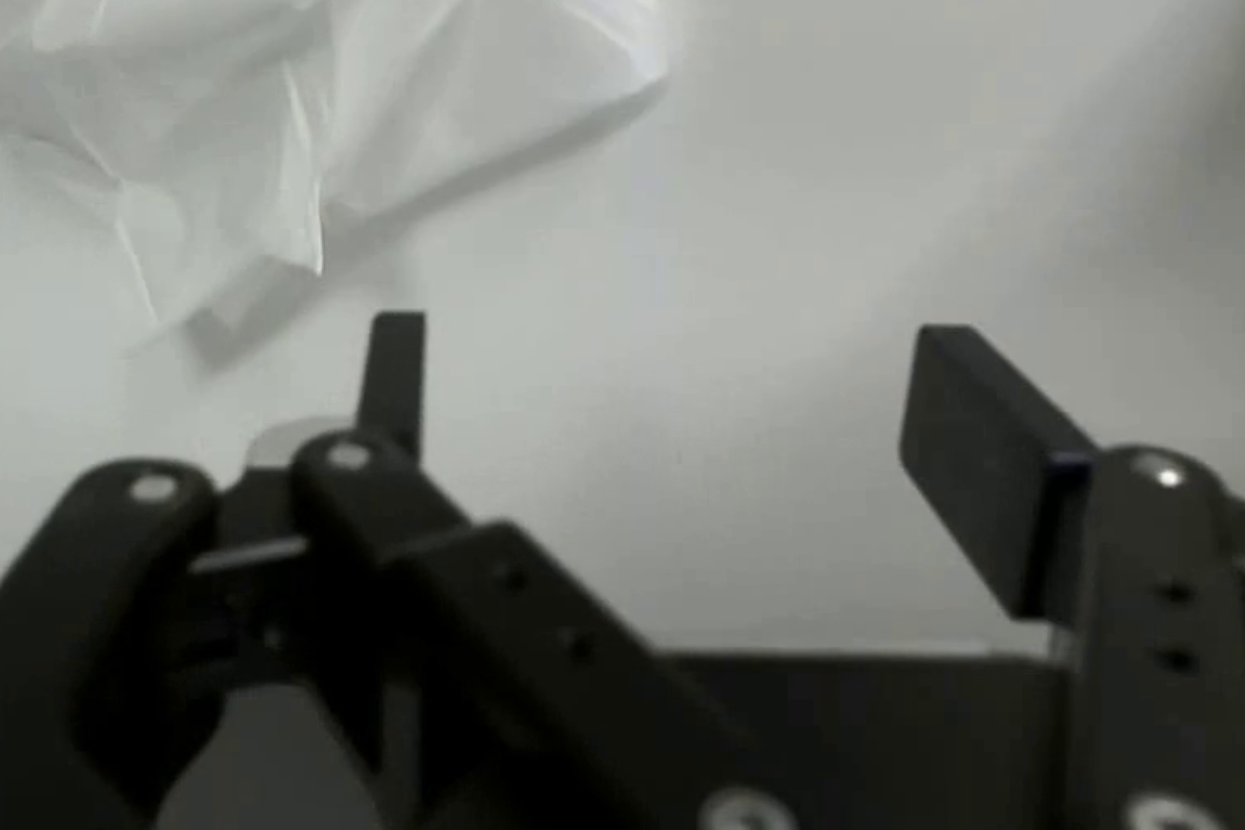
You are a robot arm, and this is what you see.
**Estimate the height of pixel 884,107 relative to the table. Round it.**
0 inches

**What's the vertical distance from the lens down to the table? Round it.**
11 inches

